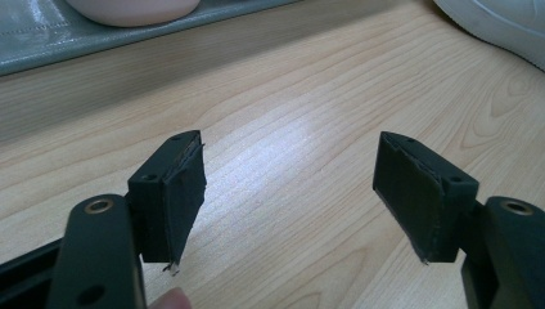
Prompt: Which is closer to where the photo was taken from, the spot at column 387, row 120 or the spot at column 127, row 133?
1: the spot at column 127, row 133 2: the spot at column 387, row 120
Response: 1

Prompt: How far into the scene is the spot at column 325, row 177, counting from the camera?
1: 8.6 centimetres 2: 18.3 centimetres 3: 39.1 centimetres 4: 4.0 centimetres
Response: 2

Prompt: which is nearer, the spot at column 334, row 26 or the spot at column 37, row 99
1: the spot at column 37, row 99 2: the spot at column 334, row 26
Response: 1

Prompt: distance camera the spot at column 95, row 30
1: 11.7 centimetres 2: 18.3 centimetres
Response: 2

